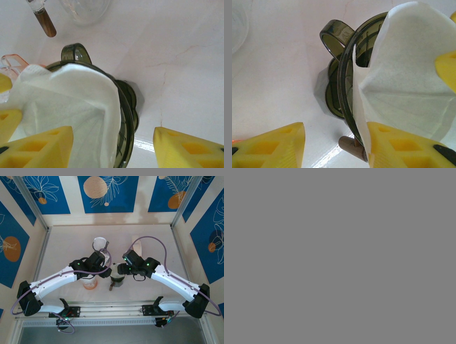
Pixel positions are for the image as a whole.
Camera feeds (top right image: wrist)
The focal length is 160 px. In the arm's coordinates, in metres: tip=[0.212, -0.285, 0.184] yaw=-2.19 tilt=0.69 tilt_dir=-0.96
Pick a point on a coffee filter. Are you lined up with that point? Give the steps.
Coffee filter: pixel (409, 75)
Going straight down, the gripper lands at: (307, 113)
Error right in the image ≈ 0.072 m
Error up in the image ≈ 0.037 m
Image right, in the arm's axes = (cos(yaw), sin(yaw)) = (cos(-2.19), sin(-2.19)) = (-0.580, -0.814)
Image up, in the arm's axes = (-sin(yaw), cos(yaw)) = (0.814, -0.580)
Move = error right × image right + error up × image up = 0.072 × (-0.580, -0.814) + 0.037 × (0.814, -0.580) = (-0.012, -0.080) m
New position = tip + move = (0.212, -0.285) + (-0.012, -0.080) = (0.200, -0.365) m
Distance to move = √((-0.012)² + (-0.080)²) = 0.081 m
Lined up (within 0.02 m)? 0.081 ≥ 0.02, so no
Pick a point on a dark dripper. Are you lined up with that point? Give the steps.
Dark dripper: pixel (342, 69)
Going straight down, the gripper lands at: (307, 113)
Error right in the image ≈ 0.006 m
Error up in the image ≈ 0.036 m
Image right, in the arm's axes = (cos(yaw), sin(yaw)) = (cos(-2.19), sin(-2.19)) = (-0.580, -0.814)
Image up, in the arm's axes = (-sin(yaw), cos(yaw)) = (0.814, -0.580)
Move = error right × image right + error up × image up = 0.006 × (-0.580, -0.814) + 0.036 × (0.814, -0.580) = (0.026, -0.026) m
New position = tip + move = (0.212, -0.285) + (0.026, -0.026) = (0.238, -0.311) m
Distance to move = √(0.026² + (-0.026)²) = 0.037 m
Lined up (within 0.02 m)? 0.037 ≥ 0.02, so no
